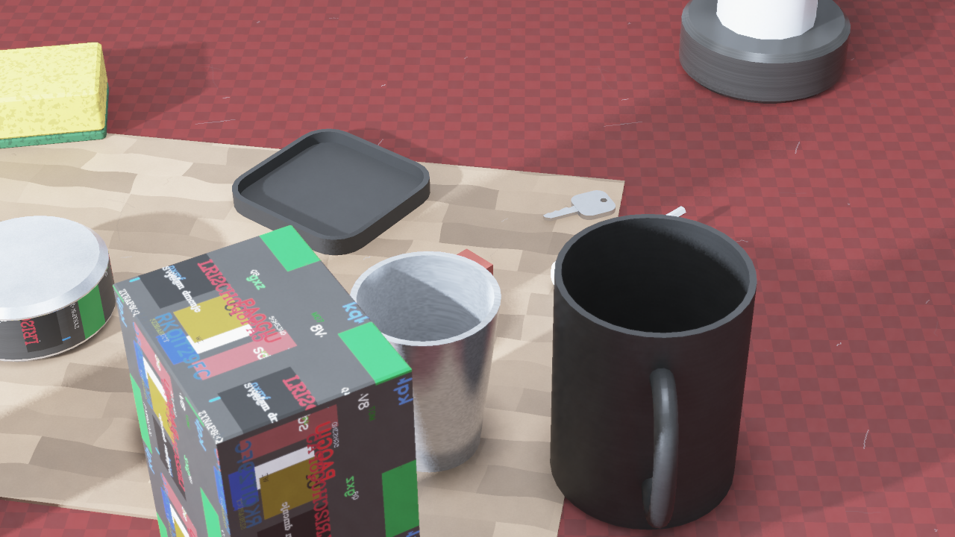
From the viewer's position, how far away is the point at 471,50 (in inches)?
41.39

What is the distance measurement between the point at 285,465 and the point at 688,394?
0.655ft

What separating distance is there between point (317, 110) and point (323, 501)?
1.568 ft

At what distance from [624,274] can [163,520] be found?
0.23m

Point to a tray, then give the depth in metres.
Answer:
[332,190], 0.917 metres

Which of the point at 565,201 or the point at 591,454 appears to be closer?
the point at 591,454

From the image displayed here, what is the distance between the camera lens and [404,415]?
21.69 inches

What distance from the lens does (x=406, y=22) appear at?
3.551 ft

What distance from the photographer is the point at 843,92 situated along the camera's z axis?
1.00m

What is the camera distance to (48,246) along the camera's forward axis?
824mm

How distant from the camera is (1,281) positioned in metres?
0.80

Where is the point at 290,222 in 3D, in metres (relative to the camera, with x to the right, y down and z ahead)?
(-0.102, -0.025, 0.880)

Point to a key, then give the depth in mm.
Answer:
(586,206), 901 mm

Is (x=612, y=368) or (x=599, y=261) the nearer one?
(x=612, y=368)

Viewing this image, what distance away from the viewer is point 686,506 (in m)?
0.71

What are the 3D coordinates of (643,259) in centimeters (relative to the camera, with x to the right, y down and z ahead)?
(7.5, -0.4, 72.2)

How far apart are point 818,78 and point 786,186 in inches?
3.94

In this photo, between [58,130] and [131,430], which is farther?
[58,130]

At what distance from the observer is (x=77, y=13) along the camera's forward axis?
1098 mm
